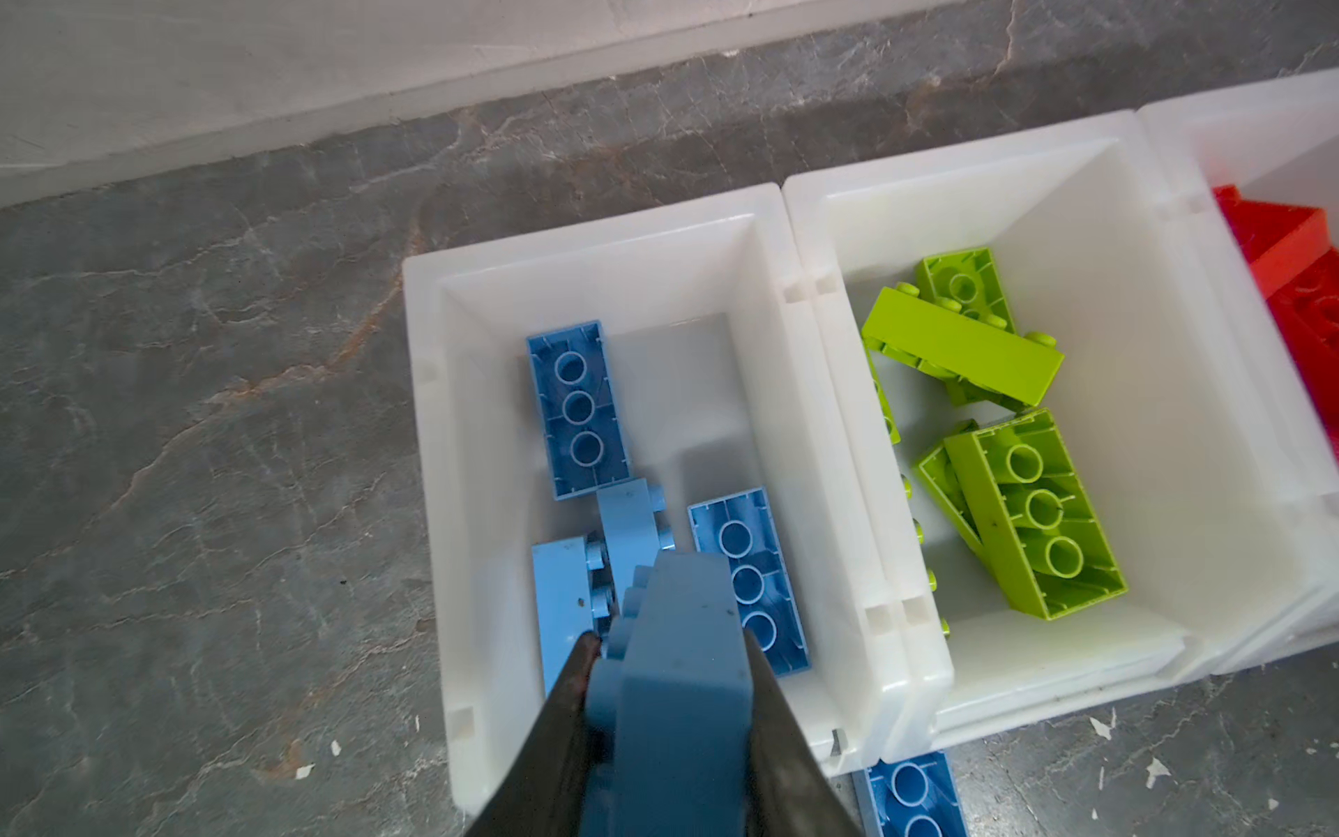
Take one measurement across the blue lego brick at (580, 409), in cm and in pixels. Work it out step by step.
Real span ≈ 3.1 cm
Edge pixels: (541, 418), (614, 402)
Apparent span = √((614 - 541)² + (418 - 402)²) = 75 px
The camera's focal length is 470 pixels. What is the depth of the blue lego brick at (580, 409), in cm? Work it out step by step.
Distance = focal length × real span / apparent span = 470 × 3.1 / 75 = 19.4 cm
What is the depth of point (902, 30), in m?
0.254
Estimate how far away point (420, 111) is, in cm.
24.6
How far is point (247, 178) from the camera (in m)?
0.237
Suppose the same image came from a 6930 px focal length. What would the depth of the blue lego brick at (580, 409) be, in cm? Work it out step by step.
Distance = focal length × real span / apparent span = 6930 × 3.1 / 75 = 286.4 cm
